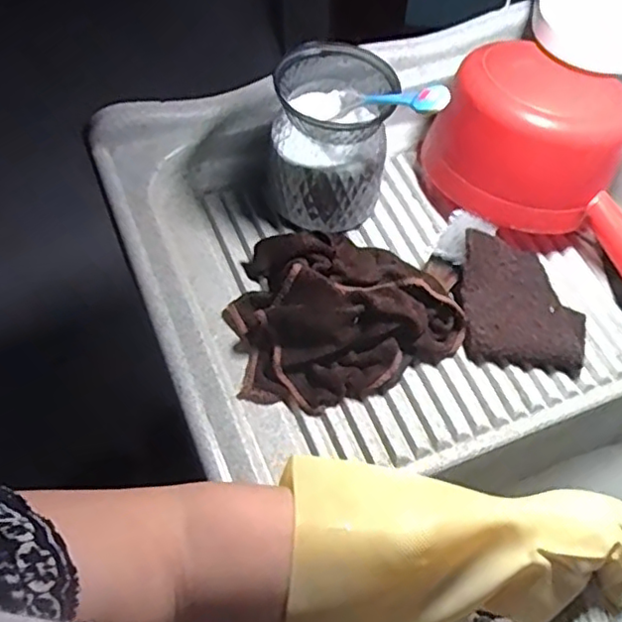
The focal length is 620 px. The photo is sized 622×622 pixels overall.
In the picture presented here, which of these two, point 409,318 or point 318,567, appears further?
point 409,318

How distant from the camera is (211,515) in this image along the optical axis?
33.7cm

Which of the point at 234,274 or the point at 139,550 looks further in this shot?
the point at 234,274

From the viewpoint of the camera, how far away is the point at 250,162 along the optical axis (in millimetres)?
593

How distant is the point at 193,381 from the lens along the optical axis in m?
0.455

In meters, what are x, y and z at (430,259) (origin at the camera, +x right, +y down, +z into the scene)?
(0.108, -0.046, 0.565)

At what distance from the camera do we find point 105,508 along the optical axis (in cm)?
31.8

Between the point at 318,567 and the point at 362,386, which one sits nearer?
the point at 318,567

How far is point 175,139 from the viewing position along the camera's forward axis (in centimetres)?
58.6

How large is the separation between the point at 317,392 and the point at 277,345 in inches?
1.88

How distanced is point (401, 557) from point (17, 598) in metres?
0.204

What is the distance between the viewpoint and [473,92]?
549 mm

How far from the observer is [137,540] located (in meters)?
0.312

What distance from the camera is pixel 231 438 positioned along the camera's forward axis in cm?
43.5

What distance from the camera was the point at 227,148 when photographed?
60.0 cm

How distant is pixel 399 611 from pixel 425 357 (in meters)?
0.208

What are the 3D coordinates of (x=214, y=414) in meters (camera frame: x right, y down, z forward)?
(-0.069, 0.074, 0.445)

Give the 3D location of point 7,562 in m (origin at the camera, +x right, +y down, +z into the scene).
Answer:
(-0.110, 0.091, 0.226)

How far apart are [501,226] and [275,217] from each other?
0.207 metres

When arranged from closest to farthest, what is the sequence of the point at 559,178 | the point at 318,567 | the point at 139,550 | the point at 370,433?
the point at 139,550 < the point at 318,567 < the point at 370,433 < the point at 559,178

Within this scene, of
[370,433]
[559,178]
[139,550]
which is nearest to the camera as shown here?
[139,550]

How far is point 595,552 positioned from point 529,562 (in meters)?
0.042

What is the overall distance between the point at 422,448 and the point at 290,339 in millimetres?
133
